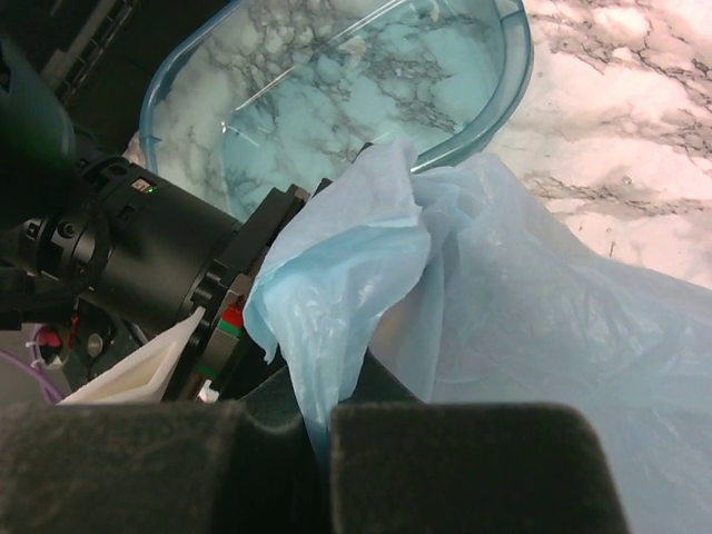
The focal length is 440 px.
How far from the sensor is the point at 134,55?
500mm

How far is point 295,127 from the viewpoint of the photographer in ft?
1.54

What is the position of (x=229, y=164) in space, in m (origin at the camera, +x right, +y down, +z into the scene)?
(-0.150, -0.122, 0.505)

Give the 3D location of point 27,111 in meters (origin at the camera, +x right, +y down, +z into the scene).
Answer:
(-0.085, -0.040, 0.111)

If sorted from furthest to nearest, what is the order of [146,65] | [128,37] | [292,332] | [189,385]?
[146,65], [128,37], [189,385], [292,332]

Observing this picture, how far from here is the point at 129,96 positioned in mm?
541

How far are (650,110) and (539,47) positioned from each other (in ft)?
0.34

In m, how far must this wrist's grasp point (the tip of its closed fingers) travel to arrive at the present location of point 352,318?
0.05

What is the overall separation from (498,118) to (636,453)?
0.798ft

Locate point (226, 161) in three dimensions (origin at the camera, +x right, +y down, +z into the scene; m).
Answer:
(-0.155, -0.125, 0.509)

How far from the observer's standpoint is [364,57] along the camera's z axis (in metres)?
0.44

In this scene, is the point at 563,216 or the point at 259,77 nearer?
the point at 563,216

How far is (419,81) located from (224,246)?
32.1 cm

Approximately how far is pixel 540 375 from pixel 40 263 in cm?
25.9

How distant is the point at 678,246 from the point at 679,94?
113mm

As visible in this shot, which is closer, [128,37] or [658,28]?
[658,28]

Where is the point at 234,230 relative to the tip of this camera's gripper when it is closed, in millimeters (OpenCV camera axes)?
(-41, -34, 15)

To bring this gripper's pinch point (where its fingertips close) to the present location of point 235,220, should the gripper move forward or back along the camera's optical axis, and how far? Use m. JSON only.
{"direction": "forward", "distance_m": 0.021}

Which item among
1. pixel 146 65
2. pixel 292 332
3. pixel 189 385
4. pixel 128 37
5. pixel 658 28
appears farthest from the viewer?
pixel 146 65

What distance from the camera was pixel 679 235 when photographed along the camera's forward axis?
30.3cm

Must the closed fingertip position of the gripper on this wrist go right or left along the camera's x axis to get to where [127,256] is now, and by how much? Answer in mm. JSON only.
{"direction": "left", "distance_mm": 73}

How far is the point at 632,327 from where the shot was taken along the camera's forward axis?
0.902ft

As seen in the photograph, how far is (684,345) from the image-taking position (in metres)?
0.28

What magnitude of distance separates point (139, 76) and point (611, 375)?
584mm

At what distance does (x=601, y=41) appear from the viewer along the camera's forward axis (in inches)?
13.47

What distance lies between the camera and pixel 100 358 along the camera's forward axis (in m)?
0.56

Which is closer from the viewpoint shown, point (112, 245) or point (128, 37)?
point (112, 245)
